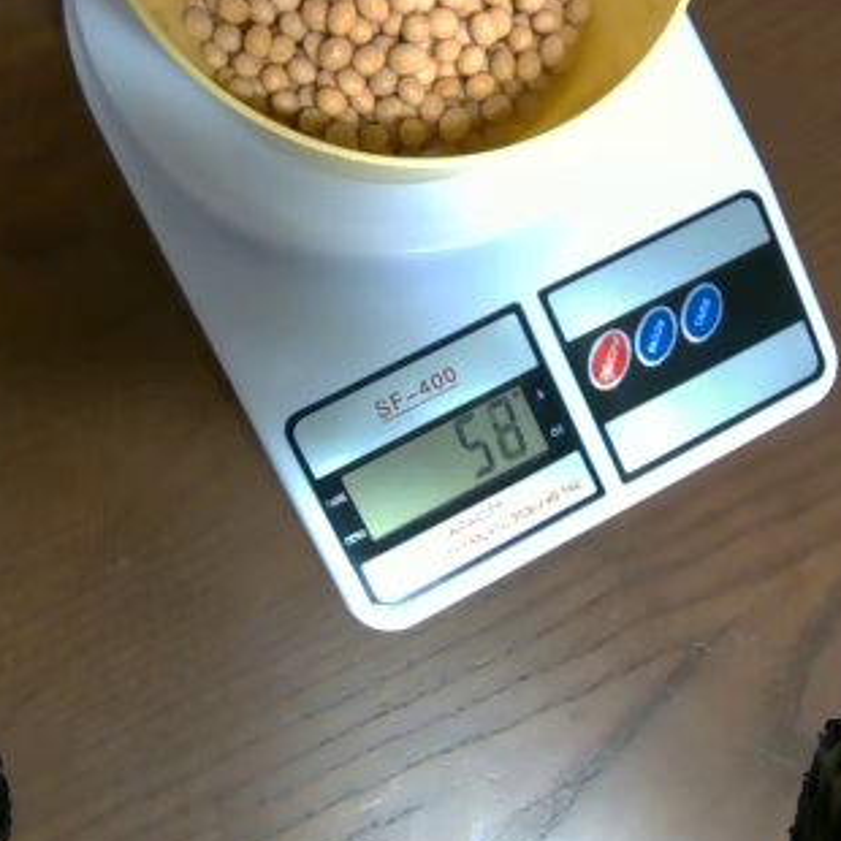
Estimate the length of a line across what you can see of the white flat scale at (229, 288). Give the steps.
Actual size ≈ 15.1 cm
Edges: (202, 326), (714, 70)
Size in pixels = √((714 - 202)² + (326 - 70)²) = 572 px
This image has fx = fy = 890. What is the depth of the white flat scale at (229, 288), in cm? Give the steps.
Distance from the camera = focal length × actual size / size in pixels = 890 × 15.1 / 572 = 23.5 cm
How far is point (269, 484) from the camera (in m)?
0.24
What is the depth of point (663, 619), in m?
0.25
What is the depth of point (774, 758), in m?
0.26
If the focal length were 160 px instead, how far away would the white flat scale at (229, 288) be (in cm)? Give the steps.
Distance from the camera = focal length × actual size / size in pixels = 160 × 15.1 / 572 = 4.2 cm
